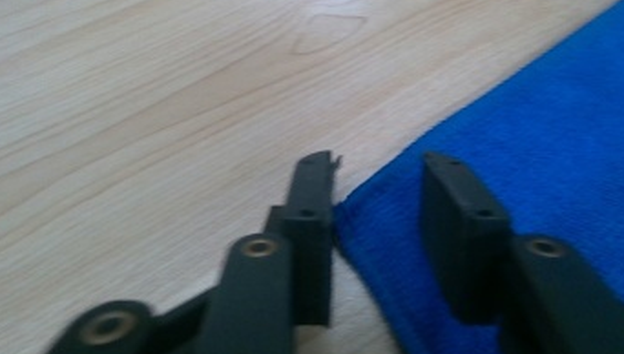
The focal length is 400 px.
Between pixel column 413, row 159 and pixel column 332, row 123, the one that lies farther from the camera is pixel column 332, row 123.
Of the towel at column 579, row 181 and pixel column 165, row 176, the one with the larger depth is pixel column 165, row 176.
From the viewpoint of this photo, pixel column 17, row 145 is 12.4 centimeters away.
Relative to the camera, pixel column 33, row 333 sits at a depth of 10.2 centimeters.
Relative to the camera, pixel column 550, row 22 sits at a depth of 14.3 centimeters.
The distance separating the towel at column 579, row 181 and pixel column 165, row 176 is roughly 11.3 centimeters.
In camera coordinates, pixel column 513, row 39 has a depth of 14.0 centimeters.
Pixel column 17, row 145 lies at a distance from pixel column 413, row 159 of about 11.7 centimeters.
